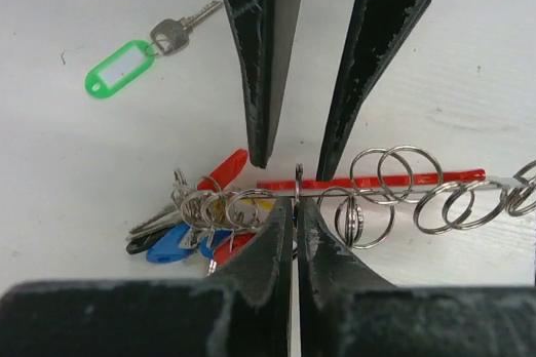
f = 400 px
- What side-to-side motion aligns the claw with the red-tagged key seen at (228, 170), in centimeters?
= 3.8 left
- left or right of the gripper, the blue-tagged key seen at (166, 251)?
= left
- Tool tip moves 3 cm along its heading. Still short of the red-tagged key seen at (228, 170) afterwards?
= yep
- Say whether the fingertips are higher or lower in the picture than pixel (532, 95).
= lower
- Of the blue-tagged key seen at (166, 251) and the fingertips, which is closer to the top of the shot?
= the fingertips
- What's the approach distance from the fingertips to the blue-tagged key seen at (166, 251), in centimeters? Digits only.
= 1.3
